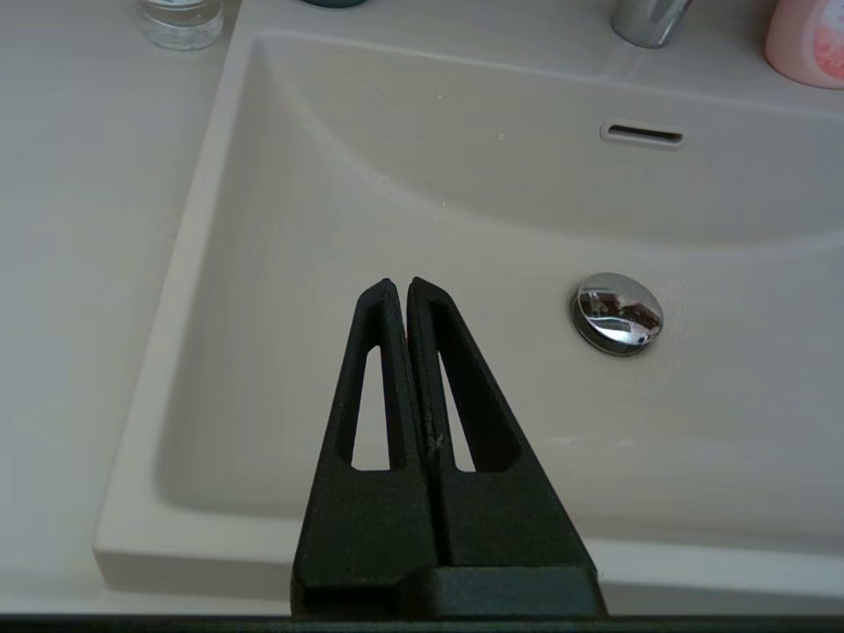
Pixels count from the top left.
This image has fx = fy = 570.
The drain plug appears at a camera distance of 17 inches.
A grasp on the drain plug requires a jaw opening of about 3 inches.
